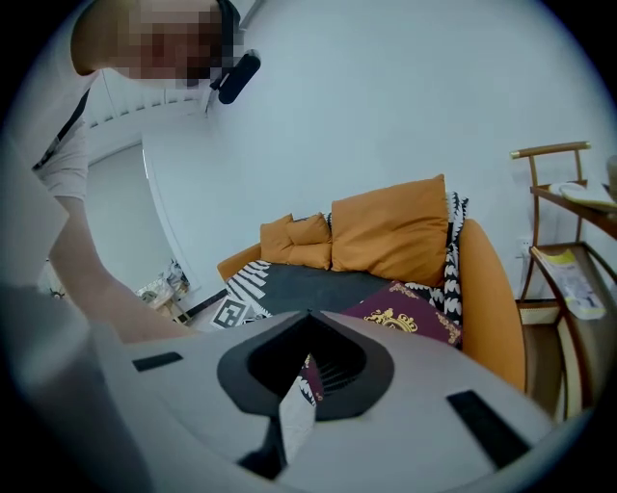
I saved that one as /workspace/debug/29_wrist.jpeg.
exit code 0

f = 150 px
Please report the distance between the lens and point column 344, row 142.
69 cm

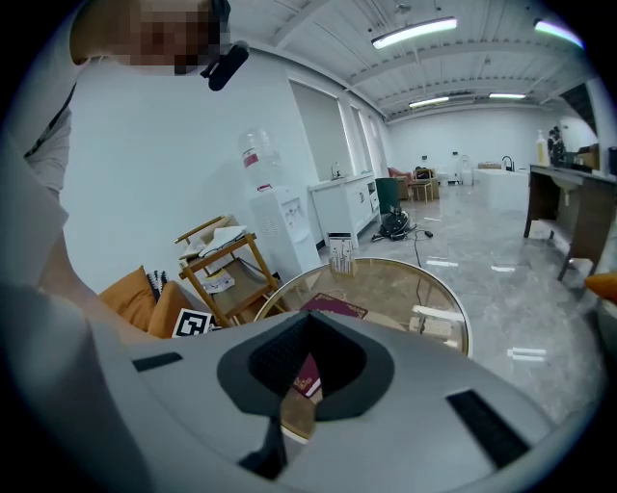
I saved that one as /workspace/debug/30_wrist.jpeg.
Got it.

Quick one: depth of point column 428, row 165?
382 cm

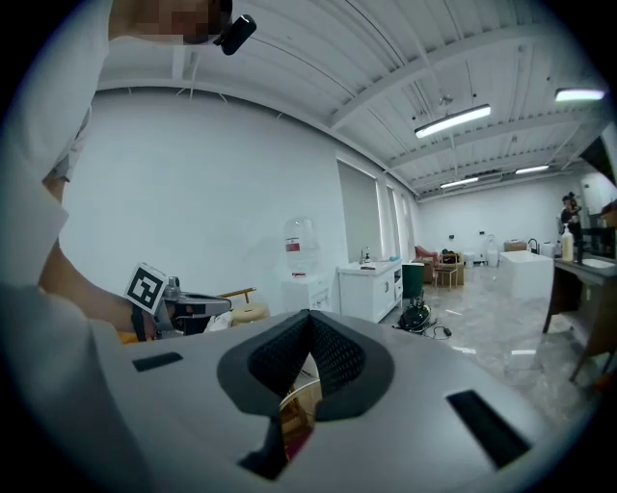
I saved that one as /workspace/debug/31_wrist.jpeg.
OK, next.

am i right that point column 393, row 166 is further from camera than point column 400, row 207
No

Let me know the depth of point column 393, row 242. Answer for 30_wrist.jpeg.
154 cm

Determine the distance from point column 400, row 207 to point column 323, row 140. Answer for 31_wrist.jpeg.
313 cm

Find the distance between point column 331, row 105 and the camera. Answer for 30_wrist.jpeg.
231 cm

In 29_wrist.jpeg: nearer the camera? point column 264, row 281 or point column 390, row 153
Point column 390, row 153

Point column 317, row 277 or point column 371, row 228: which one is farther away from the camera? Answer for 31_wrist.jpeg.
Point column 371, row 228

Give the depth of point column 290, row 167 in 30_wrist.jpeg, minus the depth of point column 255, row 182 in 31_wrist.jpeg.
20 cm

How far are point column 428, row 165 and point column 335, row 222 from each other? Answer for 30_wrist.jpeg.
487 cm

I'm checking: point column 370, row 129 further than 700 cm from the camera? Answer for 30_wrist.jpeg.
No

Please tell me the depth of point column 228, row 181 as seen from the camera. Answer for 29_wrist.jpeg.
191 cm

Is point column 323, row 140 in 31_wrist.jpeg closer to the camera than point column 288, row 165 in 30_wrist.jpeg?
No

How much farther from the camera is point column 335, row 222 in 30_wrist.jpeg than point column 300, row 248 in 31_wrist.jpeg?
62 cm

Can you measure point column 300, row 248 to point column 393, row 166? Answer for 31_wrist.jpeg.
329 cm

